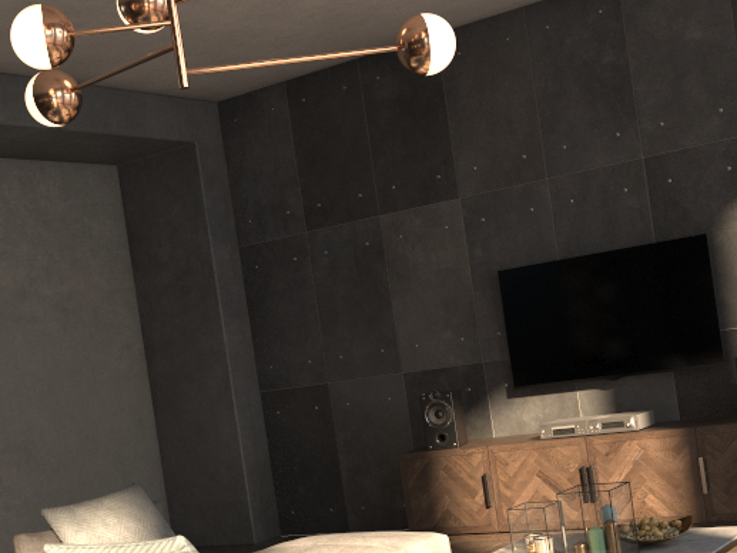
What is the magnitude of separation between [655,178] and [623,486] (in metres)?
3.09

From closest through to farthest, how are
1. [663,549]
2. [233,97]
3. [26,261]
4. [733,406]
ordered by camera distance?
[663,549] < [733,406] < [26,261] < [233,97]

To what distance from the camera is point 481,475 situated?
7.23 metres

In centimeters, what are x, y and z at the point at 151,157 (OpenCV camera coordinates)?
(-151, -82, 879)

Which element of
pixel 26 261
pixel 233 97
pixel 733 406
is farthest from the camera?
pixel 233 97

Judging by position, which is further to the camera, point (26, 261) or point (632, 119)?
point (26, 261)

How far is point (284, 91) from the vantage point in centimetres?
854

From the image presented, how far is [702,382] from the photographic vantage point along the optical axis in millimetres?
7077

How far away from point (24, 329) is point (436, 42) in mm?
4772

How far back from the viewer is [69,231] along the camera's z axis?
8453 millimetres

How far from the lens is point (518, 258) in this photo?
7.65 m

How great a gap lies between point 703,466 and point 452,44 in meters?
3.34

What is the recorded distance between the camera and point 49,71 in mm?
4252

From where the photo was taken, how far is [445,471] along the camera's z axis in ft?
24.1

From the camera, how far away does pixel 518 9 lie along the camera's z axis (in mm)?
7626

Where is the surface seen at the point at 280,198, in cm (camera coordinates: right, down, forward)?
(-60, -52, 858)

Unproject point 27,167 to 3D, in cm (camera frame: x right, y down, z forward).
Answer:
(-223, -71, 824)

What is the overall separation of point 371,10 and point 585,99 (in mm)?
1331

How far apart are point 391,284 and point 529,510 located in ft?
12.3

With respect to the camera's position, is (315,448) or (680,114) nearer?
(680,114)

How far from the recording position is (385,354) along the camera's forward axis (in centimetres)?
816

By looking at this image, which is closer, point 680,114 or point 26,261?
point 680,114

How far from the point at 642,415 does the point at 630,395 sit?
17.6 inches
